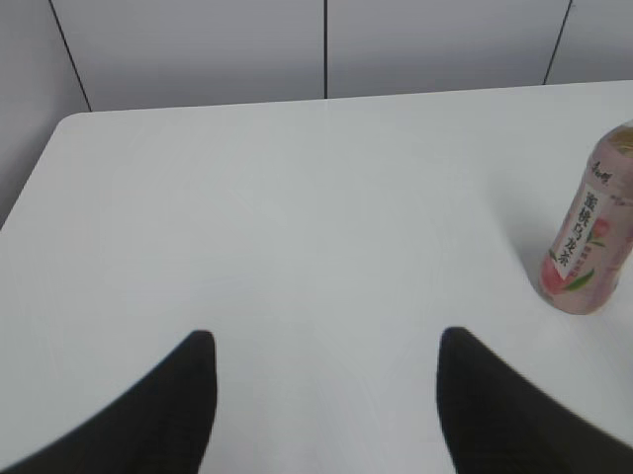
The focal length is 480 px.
Teleop check — nudging the hand 35 cm forward, would it still be short of the bottle at (592, 238)? Answer: nope
Does the bottle at (592, 238) lie left or right of the jaws? Answer: right
